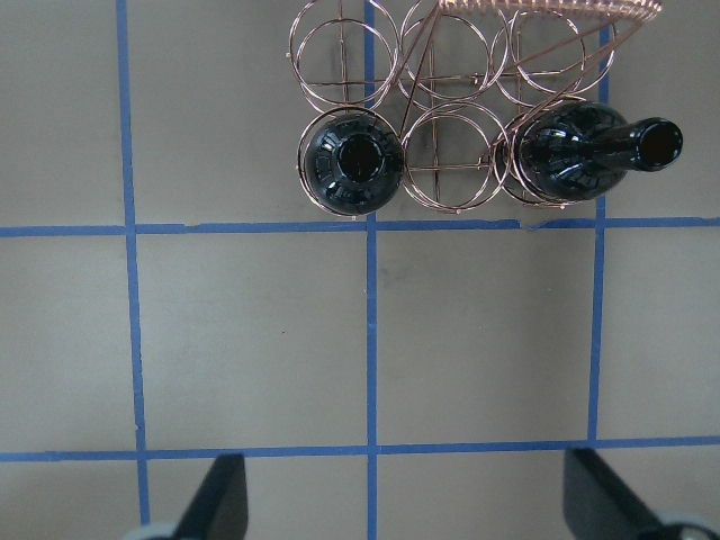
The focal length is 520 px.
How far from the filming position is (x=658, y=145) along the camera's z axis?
0.282 m

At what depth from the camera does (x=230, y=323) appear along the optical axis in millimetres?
538

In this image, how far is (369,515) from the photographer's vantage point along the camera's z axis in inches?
22.13

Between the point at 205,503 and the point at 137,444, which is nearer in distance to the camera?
the point at 205,503

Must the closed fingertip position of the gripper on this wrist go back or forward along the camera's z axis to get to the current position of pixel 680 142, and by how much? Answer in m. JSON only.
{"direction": "forward", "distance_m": 0.122}

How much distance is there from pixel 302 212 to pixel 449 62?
0.687ft

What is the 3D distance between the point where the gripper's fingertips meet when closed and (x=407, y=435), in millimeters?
414

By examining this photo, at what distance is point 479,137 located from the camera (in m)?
0.523

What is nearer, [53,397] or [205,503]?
[205,503]

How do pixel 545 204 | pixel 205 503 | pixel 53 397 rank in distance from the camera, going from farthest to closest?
pixel 53 397
pixel 545 204
pixel 205 503

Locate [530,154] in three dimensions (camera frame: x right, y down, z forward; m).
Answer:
(0.125, -0.085, 0.396)

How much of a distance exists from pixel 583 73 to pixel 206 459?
1.778 feet

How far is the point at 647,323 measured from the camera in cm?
54.9

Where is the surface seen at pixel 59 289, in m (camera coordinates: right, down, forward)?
(-0.314, 0.024, 0.530)

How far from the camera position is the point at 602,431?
0.560 m

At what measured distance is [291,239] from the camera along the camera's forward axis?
0.531 metres

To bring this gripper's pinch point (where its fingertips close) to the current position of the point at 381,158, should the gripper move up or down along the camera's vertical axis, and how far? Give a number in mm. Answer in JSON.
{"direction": "up", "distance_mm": 118}

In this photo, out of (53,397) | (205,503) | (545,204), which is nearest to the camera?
(205,503)

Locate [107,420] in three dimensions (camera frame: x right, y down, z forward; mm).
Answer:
(-273, 162, 545)

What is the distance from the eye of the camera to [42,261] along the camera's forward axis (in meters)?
0.527

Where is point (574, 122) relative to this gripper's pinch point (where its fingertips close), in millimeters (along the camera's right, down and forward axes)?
(134, -161, 204)

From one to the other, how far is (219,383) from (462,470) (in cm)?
27.6

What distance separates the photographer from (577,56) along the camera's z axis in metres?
0.520

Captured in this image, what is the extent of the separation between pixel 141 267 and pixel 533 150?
1.285 feet

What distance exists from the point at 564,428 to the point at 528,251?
0.196 meters

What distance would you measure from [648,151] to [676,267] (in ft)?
1.044
